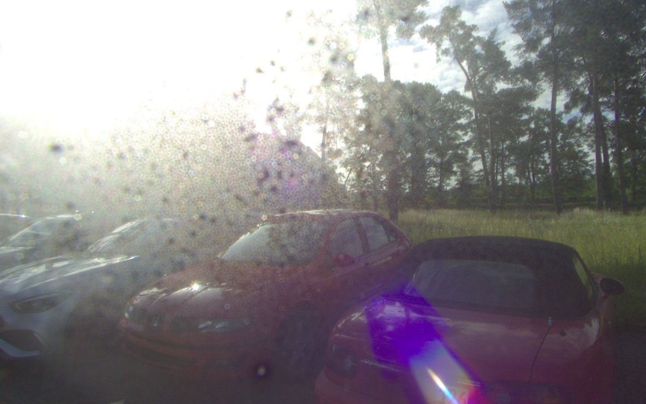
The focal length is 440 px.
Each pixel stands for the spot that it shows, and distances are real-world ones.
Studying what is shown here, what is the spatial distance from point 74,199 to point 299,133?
52.8 m

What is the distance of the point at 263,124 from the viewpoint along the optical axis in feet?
46.9

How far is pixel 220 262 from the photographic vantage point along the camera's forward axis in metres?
4.52

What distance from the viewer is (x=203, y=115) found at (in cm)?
1259

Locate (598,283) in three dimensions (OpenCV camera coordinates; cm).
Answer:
(226, 65, 358)

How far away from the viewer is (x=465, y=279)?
406 centimetres

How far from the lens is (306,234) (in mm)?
5708

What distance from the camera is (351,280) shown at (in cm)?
455

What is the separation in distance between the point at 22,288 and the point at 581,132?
5286 centimetres

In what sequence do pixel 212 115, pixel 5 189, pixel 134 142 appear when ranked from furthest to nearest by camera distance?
pixel 5 189 > pixel 212 115 > pixel 134 142

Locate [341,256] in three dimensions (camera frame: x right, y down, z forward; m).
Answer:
(0.18, 0.53, 4.35)

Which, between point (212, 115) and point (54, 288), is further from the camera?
point (212, 115)

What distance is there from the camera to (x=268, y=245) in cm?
586

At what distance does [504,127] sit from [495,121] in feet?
5.92

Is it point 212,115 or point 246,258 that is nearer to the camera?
point 246,258

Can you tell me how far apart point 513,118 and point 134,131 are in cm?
4762

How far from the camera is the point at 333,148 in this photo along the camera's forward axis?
58.4 m

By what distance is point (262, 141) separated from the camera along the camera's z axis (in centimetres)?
1579

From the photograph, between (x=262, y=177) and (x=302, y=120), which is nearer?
(x=302, y=120)

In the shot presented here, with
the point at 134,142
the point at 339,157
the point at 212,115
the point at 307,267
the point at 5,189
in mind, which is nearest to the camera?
the point at 307,267

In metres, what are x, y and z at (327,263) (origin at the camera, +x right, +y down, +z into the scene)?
(0.04, 0.58, 4.32)

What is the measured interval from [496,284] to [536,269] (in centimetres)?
109

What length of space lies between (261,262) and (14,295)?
2.41 meters
